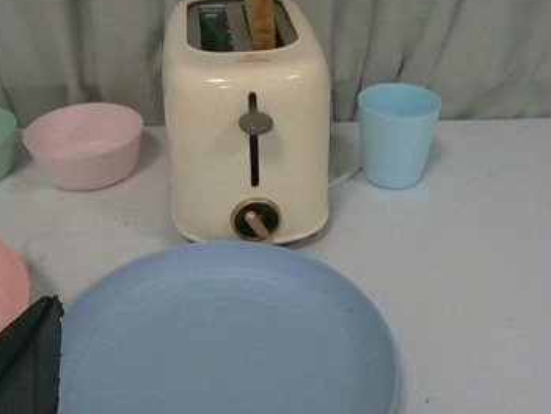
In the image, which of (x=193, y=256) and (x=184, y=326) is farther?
(x=193, y=256)

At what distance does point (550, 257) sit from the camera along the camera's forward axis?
53.7 cm

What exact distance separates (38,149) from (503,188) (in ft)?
1.531

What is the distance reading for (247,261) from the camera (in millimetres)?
495

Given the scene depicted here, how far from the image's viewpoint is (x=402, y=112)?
2.068 ft

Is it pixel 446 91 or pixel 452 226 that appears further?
pixel 446 91

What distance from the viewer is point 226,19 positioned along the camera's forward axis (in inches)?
21.90

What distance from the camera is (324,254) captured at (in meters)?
0.535

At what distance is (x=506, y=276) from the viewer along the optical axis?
0.516 meters

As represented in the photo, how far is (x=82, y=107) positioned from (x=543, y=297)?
1.587 ft

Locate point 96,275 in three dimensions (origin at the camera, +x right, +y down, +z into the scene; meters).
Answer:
(-0.146, 0.055, 0.507)

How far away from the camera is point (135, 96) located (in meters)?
0.686

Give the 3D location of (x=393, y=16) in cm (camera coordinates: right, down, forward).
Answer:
(12.0, -19.5, 63.2)

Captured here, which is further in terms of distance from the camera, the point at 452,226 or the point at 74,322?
the point at 452,226

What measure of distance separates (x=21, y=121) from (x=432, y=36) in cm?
46.7

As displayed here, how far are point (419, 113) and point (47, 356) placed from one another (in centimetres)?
57.0

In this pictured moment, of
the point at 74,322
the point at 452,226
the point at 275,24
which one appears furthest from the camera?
the point at 452,226

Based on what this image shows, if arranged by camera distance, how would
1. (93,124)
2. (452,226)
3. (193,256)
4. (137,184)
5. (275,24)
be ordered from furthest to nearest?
(93,124) > (137,184) > (452,226) > (275,24) > (193,256)

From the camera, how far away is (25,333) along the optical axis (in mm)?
86

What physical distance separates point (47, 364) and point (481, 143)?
0.670m

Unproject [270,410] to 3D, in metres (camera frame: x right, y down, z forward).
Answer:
(-0.003, 0.126, 0.398)

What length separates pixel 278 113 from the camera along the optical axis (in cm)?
45.3

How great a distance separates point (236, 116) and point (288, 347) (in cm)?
16.6
